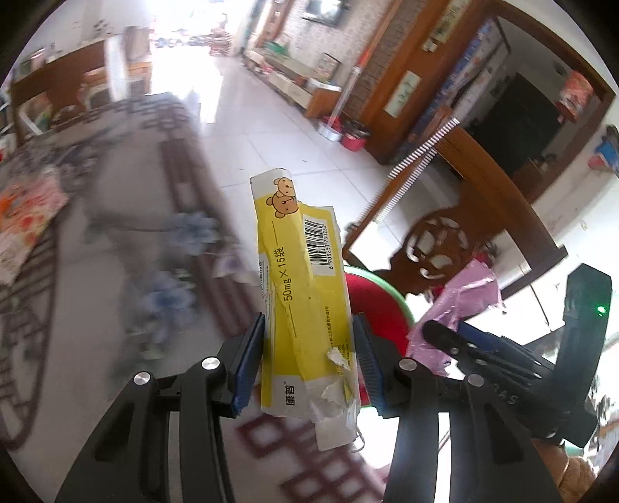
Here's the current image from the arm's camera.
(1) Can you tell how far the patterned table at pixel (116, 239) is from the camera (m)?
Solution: 0.213 meters or so.
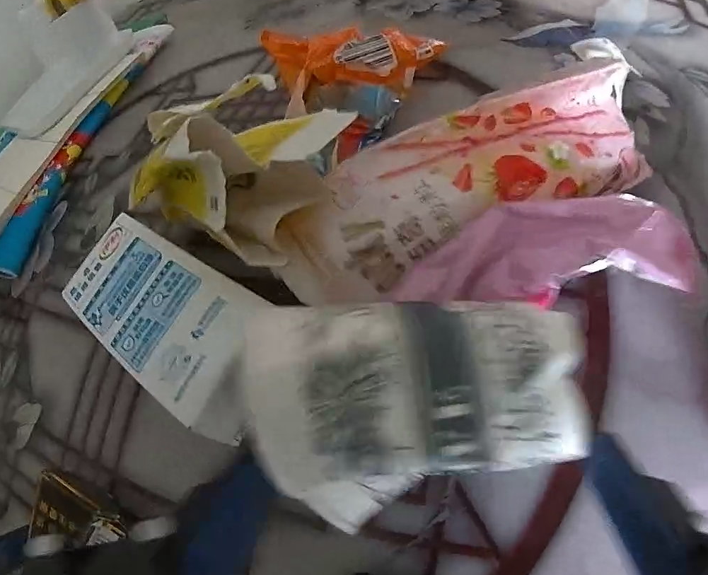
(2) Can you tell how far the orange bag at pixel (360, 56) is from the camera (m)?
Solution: 0.180 meters or so.
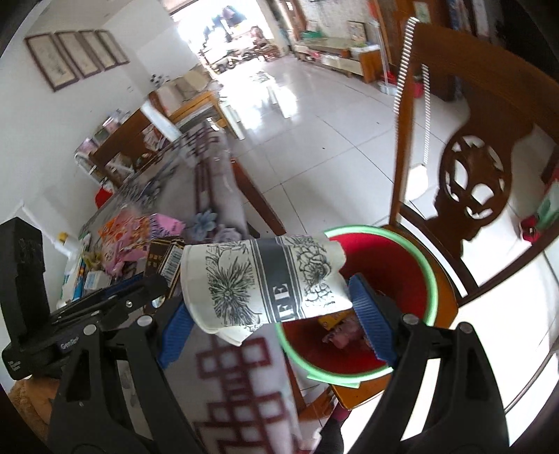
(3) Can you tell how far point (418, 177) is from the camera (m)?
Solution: 0.484 meters or so.
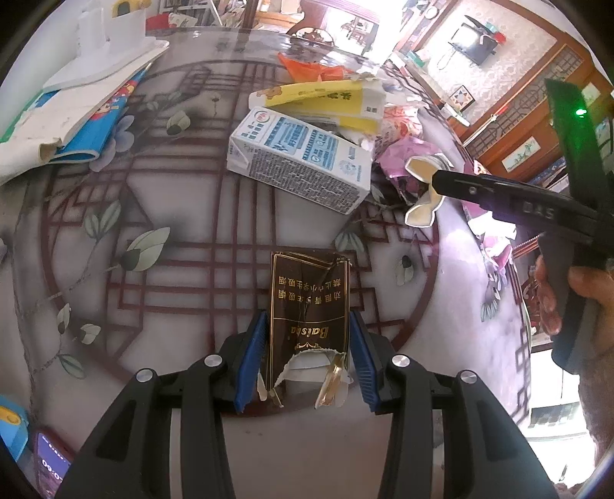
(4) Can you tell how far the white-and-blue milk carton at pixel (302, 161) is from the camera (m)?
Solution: 0.156 meters or so.
